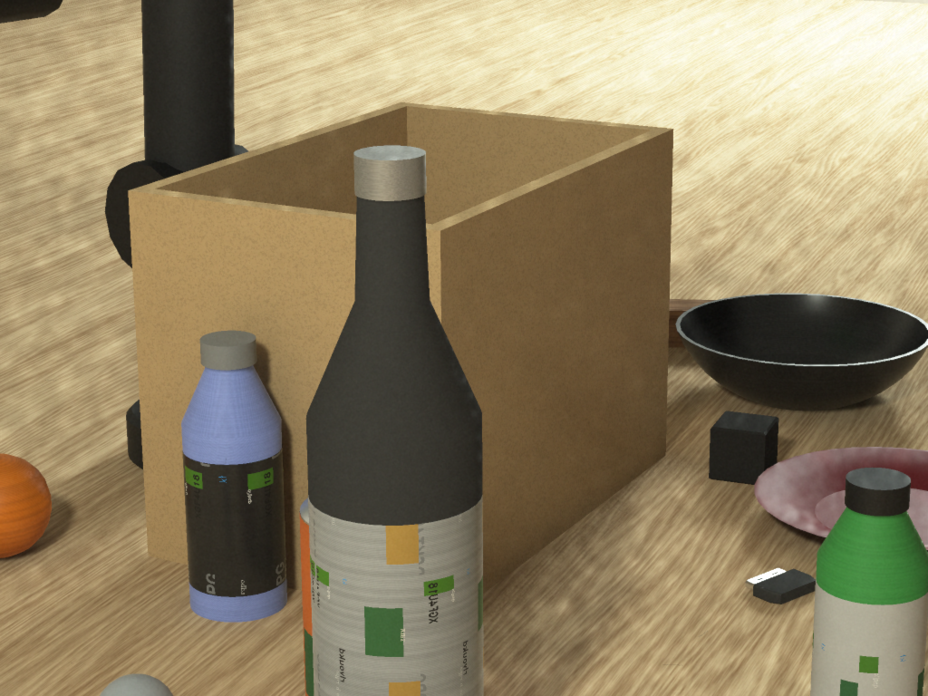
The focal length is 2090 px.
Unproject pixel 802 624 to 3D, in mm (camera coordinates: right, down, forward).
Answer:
(184, 150, 1136)

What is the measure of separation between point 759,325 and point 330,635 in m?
0.740

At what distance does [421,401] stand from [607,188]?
1.343 feet

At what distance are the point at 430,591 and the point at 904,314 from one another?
0.739 meters

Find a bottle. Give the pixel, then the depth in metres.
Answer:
(234,487), 1.120 metres

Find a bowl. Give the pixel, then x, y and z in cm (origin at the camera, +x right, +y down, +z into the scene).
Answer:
[803, 342], at (25.5, -0.4, 157.2)

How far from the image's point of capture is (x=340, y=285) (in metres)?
1.115

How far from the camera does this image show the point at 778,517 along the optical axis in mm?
1240

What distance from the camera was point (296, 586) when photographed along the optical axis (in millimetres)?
1184

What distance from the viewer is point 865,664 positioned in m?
0.983

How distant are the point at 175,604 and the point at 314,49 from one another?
1.932 metres

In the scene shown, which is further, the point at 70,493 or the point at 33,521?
the point at 70,493

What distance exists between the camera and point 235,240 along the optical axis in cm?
114.1

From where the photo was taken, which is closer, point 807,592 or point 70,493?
point 807,592

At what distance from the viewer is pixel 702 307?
61.25 inches

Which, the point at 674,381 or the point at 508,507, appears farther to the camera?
the point at 674,381

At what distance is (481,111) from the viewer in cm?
138.4

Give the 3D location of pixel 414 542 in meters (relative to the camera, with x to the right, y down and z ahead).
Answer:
(-0.021, 0.082, 0.881)

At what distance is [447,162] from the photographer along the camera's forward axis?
55.17 inches
